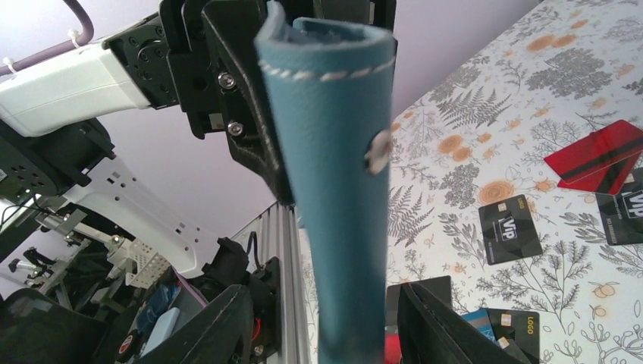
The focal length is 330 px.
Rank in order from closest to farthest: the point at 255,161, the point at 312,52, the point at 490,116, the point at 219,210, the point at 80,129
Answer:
1. the point at 312,52
2. the point at 255,161
3. the point at 80,129
4. the point at 490,116
5. the point at 219,210

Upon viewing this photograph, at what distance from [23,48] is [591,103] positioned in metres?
0.905

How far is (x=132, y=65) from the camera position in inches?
9.37

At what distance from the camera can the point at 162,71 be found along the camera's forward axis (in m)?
0.231

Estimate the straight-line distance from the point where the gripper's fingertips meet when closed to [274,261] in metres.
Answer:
0.560

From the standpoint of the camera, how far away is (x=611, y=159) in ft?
1.111

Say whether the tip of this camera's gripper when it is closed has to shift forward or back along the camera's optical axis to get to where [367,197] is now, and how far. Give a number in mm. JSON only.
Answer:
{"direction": "back", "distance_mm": 43}

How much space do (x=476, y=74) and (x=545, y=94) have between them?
17.4 centimetres

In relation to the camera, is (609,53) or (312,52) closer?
(312,52)

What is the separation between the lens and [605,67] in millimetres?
424

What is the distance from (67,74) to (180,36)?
0.670 ft

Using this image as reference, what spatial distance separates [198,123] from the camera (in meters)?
0.159

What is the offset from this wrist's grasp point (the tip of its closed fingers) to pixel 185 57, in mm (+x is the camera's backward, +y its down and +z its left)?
(-43, -88, 61)

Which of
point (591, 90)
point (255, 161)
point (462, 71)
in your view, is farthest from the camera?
point (462, 71)

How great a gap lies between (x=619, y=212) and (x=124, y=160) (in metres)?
0.826

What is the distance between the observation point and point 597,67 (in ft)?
1.423

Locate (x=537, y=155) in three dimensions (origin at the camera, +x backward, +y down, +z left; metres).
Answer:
(-0.404, -0.036, -0.269)

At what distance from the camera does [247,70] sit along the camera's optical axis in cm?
10.1

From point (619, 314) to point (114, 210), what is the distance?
1.690ft

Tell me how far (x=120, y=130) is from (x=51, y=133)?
0.367 metres

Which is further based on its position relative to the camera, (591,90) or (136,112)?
(136,112)

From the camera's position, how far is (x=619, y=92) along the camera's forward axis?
385mm

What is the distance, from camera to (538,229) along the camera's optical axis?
0.342 metres

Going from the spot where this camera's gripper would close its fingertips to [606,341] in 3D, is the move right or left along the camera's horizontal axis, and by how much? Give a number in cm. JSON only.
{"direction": "right", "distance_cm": 21.8}

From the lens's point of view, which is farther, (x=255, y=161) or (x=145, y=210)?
(x=145, y=210)

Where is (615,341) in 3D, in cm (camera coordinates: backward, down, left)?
(-24.7, 12.0, -22.3)

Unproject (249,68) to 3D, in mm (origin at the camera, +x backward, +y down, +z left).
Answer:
(-101, -36, 23)
